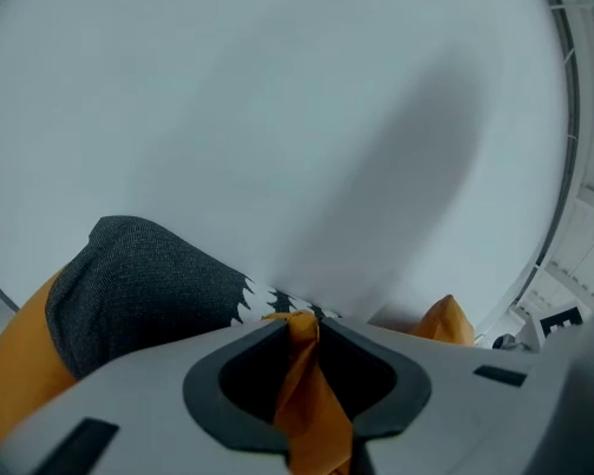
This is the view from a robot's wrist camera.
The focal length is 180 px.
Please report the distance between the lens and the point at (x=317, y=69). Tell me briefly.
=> 13.3cm from the camera.
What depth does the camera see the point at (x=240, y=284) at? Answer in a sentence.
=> Its depth is about 19.5cm.
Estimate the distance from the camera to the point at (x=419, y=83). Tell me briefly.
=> Depth: 15.4cm.
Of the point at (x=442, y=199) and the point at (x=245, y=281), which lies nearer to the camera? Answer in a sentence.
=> The point at (x=245, y=281) is nearer.
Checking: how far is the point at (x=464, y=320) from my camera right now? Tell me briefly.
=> Maybe 23.9cm.
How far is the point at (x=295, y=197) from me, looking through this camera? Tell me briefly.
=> Roughly 19.4cm.
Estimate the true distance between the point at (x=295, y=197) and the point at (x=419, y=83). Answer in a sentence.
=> I get 22.6cm.
